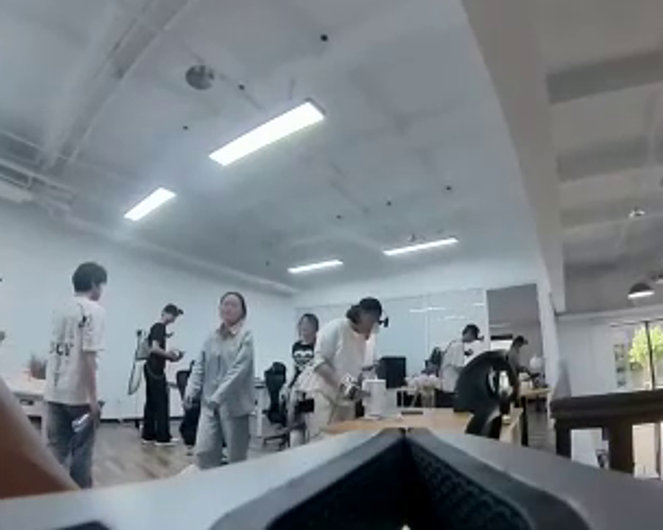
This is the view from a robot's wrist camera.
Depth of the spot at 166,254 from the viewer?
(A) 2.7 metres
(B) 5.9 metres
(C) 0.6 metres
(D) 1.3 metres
B
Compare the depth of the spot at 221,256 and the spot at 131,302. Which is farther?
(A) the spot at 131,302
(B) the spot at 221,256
B
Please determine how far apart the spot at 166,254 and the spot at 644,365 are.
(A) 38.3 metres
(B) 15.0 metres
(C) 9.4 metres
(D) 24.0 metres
C
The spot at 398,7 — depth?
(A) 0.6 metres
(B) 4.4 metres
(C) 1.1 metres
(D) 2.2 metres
D
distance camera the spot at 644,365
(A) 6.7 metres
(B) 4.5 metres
B
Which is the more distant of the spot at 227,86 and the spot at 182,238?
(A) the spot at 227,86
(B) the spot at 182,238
B
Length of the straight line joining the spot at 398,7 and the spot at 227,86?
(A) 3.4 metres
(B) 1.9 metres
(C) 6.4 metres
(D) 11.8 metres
B
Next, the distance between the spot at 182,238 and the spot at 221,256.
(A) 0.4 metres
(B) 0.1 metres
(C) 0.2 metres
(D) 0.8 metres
D
